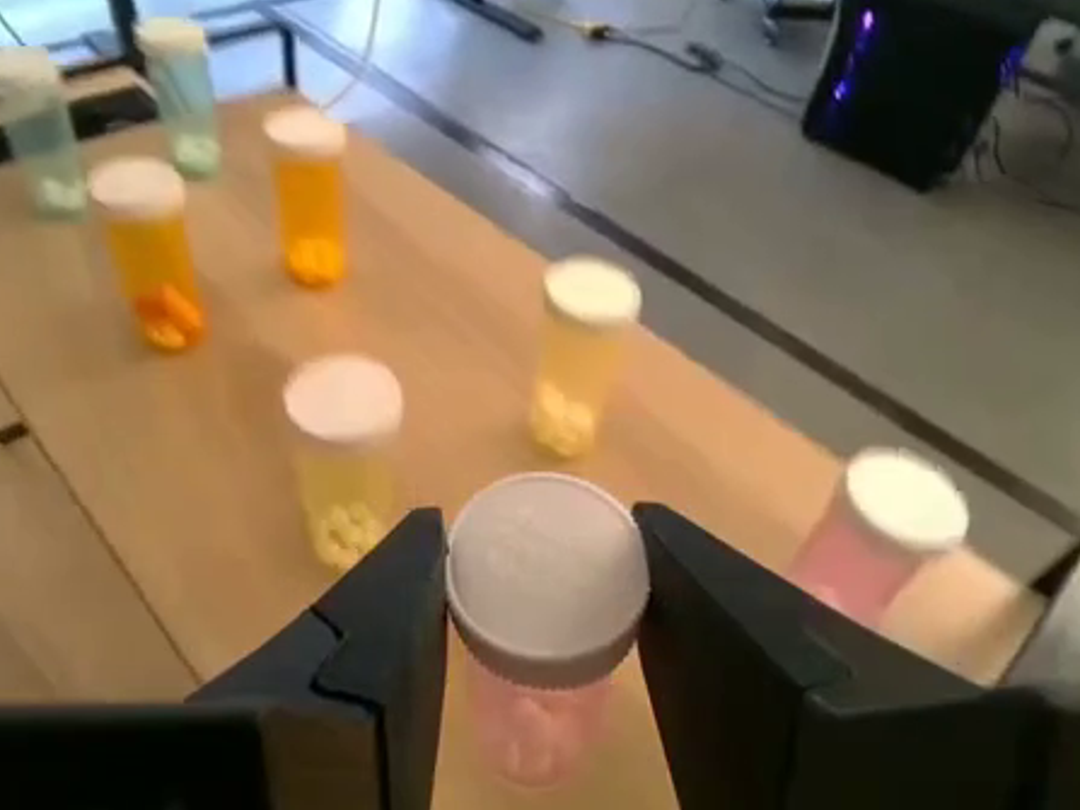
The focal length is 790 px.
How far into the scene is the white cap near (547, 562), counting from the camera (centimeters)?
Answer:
The white cap near (547, 562) sits about 9.2 centimeters away.
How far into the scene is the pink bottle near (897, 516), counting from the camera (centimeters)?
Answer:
The pink bottle near (897, 516) sits about 16.6 centimeters away.
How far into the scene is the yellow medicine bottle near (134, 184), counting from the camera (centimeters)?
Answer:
The yellow medicine bottle near (134, 184) sits about 23.1 centimeters away.
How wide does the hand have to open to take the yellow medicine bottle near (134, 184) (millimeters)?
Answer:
It measures about 23 millimeters.
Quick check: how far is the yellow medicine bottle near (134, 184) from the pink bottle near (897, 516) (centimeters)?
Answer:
That's roughly 22.0 centimeters.
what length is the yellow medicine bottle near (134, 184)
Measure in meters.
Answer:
0.064 meters, roughly.
